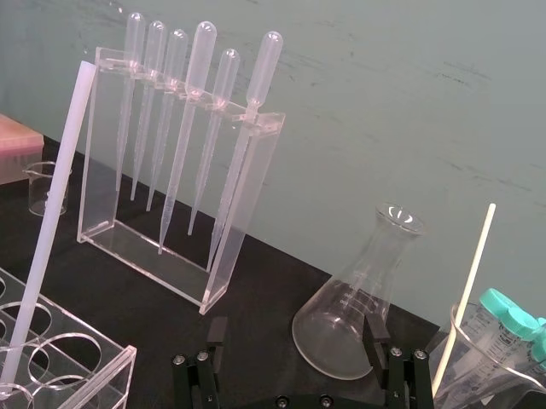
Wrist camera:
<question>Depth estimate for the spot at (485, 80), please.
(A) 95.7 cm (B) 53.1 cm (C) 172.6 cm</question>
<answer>(B)</answer>
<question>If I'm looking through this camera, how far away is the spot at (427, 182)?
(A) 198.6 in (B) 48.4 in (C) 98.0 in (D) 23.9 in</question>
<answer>(D)</answer>
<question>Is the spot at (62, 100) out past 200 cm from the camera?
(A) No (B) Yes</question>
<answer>(A)</answer>
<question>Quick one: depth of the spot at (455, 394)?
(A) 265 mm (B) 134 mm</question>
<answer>(A)</answer>
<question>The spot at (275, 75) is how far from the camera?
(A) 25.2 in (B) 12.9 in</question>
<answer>(A)</answer>
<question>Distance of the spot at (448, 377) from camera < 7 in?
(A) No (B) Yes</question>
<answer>(A)</answer>
